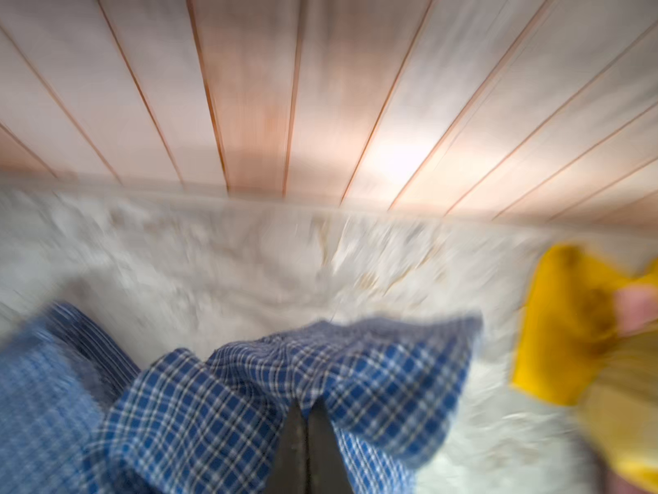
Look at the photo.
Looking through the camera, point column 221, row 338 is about 253 millimeters away.
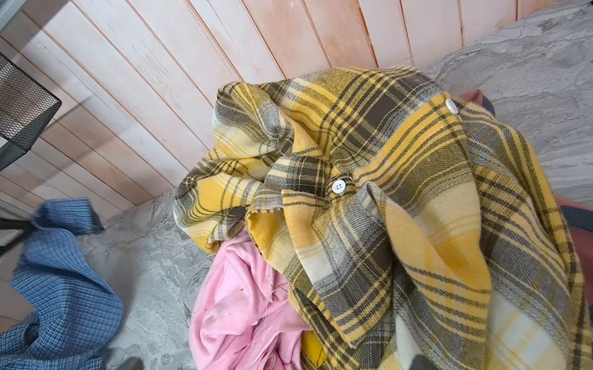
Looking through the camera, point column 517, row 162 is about 223 millimeters away.
